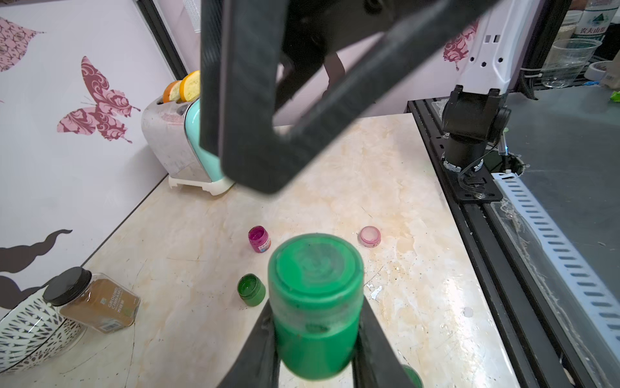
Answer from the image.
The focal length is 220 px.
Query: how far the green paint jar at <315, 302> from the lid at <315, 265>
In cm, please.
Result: 1.1 cm
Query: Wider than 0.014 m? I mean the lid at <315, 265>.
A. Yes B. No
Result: A. Yes
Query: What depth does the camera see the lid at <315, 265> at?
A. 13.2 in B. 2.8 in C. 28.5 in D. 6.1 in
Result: B. 2.8 in
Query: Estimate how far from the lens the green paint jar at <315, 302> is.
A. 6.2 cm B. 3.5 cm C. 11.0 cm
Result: A. 6.2 cm
